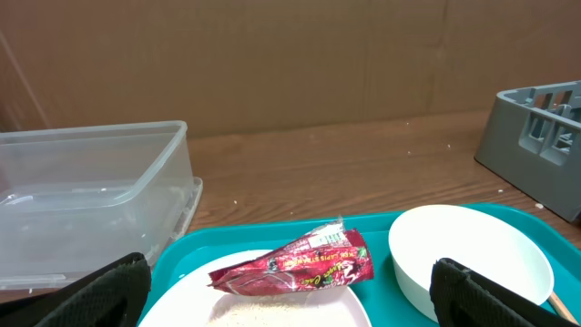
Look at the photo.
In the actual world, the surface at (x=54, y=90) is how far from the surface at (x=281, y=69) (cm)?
They're about 42.5 cm apart.
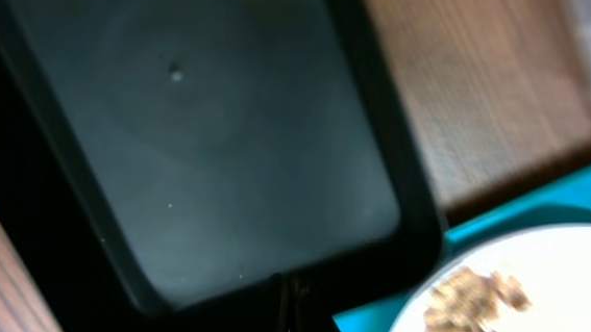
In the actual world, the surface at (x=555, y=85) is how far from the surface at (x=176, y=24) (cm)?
They're about 19.4 cm apart.
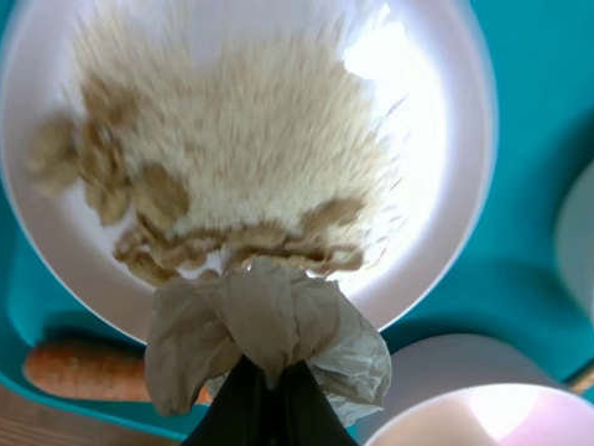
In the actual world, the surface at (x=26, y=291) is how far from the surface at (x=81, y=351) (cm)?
They're about 4.0 cm apart.
